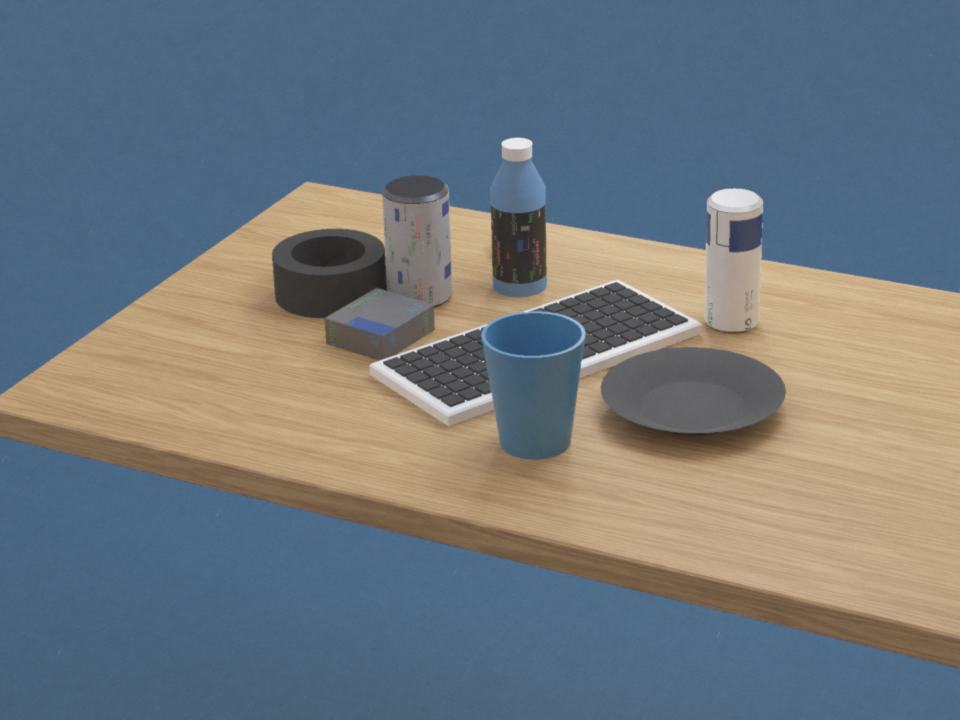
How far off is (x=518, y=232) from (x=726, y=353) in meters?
0.265

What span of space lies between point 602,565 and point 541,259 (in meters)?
0.504

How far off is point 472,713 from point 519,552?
82.2 centimetres

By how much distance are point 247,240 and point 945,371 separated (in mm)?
768

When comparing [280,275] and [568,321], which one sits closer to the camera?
[568,321]

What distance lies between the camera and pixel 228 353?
7.032 ft

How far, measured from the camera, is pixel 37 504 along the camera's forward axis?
308.3 cm

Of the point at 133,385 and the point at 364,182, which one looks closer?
the point at 133,385

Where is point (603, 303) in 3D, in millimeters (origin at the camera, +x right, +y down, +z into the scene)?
(122, -56, 2181)

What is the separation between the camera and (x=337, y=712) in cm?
262.9

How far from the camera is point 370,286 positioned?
87.11 inches

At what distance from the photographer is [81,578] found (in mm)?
2909

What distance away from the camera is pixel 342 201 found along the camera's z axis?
2.474 meters

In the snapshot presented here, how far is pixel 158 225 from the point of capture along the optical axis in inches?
155.43

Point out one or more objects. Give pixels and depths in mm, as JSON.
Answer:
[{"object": "cup", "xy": [534, 381], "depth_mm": 1894}, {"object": "bottle", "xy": [518, 223], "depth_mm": 2201}]

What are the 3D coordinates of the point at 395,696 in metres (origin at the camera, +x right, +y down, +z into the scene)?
(-0.102, 0.404, 2.655)

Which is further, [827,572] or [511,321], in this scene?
[511,321]

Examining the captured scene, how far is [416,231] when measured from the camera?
2.175 m
